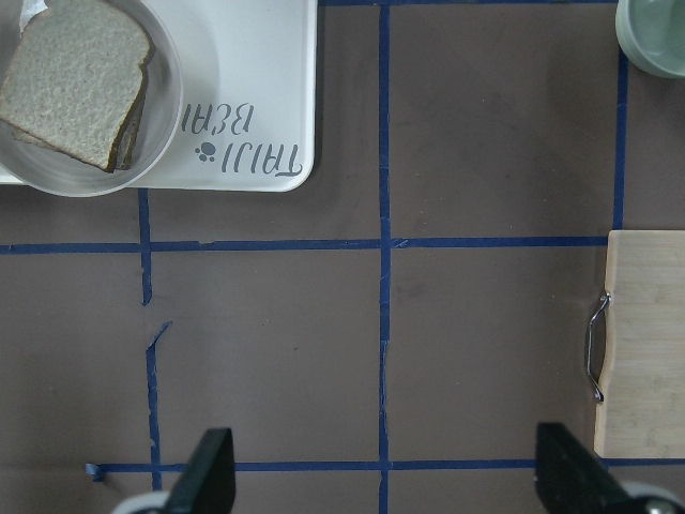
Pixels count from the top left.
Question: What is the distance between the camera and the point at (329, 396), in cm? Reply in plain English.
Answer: That's 52.1 cm.

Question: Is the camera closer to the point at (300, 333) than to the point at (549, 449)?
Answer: No.

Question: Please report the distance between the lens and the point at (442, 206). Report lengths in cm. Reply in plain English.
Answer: Roughly 50.0 cm from the viewpoint.

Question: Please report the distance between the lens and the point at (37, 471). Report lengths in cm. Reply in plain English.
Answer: That's 53.1 cm.

